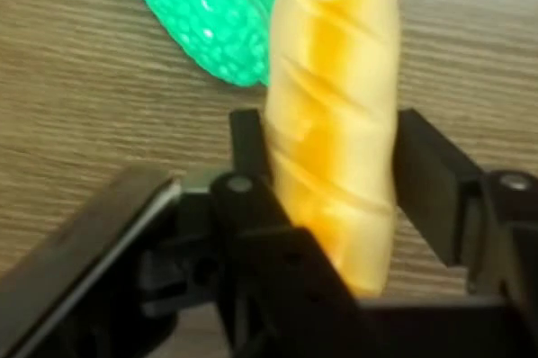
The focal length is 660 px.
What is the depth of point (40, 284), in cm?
9.9
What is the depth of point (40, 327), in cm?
8.9
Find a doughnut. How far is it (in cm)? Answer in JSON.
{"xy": [334, 119], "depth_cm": 14.8}
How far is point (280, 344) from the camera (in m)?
0.09
